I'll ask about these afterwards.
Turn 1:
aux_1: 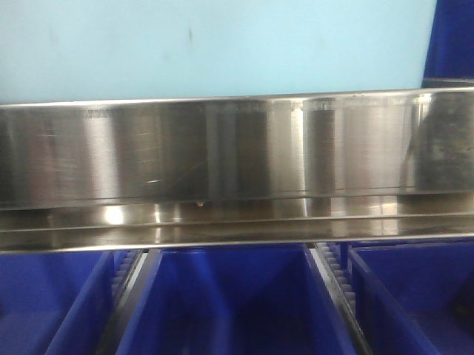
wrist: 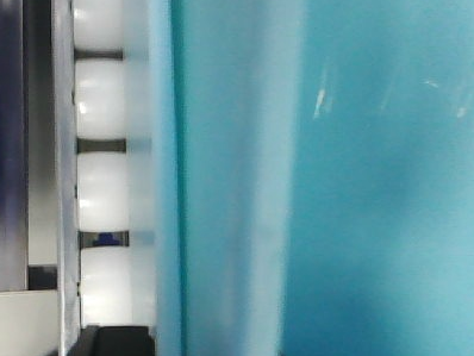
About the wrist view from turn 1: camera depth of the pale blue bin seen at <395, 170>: 8.2 inches.
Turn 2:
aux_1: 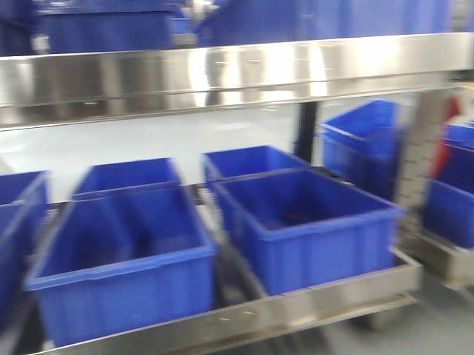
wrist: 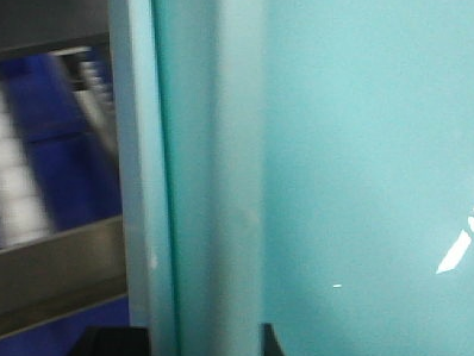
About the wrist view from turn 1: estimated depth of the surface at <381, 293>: 8.2 inches.
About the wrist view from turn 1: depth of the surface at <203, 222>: 3.1 inches.
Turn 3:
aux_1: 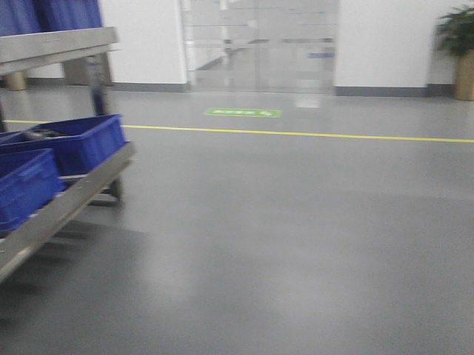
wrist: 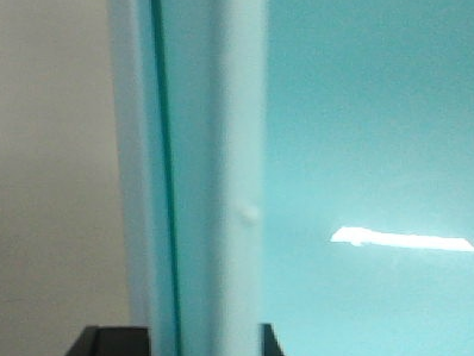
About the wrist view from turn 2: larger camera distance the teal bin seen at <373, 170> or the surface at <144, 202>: The teal bin seen at <373, 170>.
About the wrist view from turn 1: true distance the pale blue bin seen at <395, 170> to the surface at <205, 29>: 5.6 inches.
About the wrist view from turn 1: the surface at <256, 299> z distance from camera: 2.5 inches.
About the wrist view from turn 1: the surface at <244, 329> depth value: 2.6 inches.
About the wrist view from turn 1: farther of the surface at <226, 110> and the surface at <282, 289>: The surface at <282, 289>.
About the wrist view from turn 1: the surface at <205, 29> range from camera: 3.2 inches.
